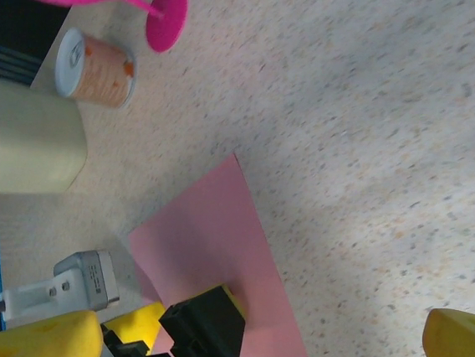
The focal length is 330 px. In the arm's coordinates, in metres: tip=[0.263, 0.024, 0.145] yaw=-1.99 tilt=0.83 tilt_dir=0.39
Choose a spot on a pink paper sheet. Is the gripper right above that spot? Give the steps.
Pink paper sheet: pixel (203, 242)
Spot straight below the gripper: (400, 273)
Error right in the picture ≈ -0.177 m
Error up in the picture ≈ 0.015 m
Picture right, in the arm's axes = (cos(yaw), sin(yaw)) = (cos(-1.99), sin(-1.99)) = (-0.407, -0.913)
Picture up, in the arm's axes = (-sin(yaw), cos(yaw)) = (0.913, -0.407)
Move = error right × picture right + error up × picture up = -0.177 × (-0.407, -0.913) + 0.015 × (0.913, -0.407) = (0.086, 0.155) m
Target = tip + move = (0.263, 0.024) + (0.086, 0.155) = (0.349, 0.179) m
Length of the move = √(0.086² + 0.155²) = 0.177 m
Lined up (within 0.02 m)? 0.177 ≥ 0.02, so no
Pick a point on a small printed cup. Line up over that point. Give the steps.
Small printed cup: pixel (94, 70)
Spot straight below the gripper: (400, 273)
Error right in the picture ≈ -0.296 m
Error up in the picture ≈ 0.202 m
Picture right, in the arm's axes = (cos(yaw), sin(yaw)) = (cos(-1.99), sin(-1.99)) = (-0.407, -0.913)
Picture up, in the arm's axes = (-sin(yaw), cos(yaw)) = (0.913, -0.407)
Move = error right × picture right + error up × picture up = -0.296 × (-0.407, -0.913) + 0.202 × (0.913, -0.407) = (0.305, 0.188) m
Target = tip + move = (0.263, 0.024) + (0.305, 0.188) = (0.568, 0.212) m
Length of the move = √(0.305² + 0.188²) = 0.358 m
Lined up before moving (within 0.02 m)? 0.358 ≥ 0.02, so no
